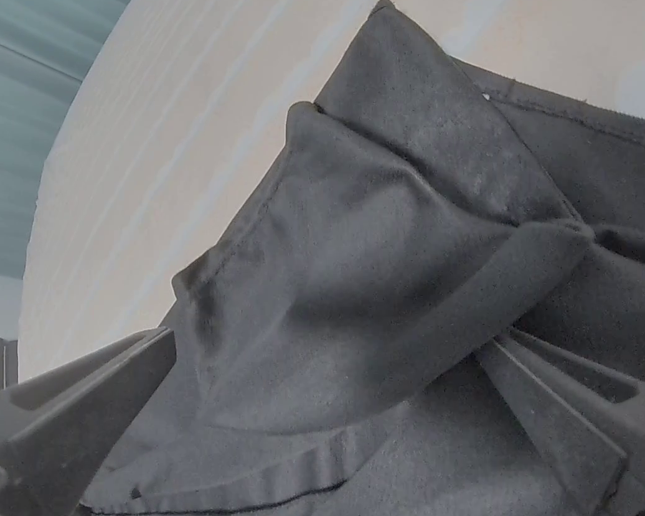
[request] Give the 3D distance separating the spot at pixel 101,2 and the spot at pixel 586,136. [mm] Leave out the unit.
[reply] 1639
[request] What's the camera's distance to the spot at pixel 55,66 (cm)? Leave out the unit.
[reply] 100.3
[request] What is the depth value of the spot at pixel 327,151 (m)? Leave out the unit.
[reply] 0.134
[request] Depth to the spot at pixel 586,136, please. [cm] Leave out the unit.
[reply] 8.4
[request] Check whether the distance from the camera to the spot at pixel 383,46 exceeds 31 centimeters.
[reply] no
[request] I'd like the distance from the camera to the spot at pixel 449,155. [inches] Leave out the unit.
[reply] 4.2
